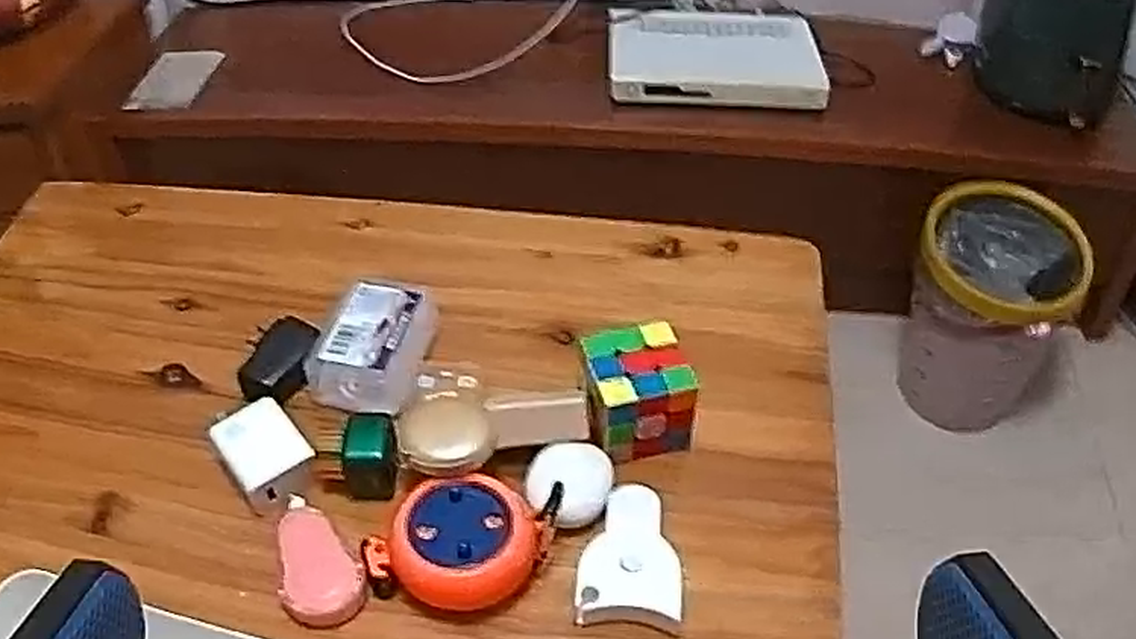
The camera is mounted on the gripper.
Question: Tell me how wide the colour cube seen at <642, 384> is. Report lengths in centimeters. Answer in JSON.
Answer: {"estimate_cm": 6.0}

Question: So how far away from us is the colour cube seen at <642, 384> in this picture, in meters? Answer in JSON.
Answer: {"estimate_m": 0.498}

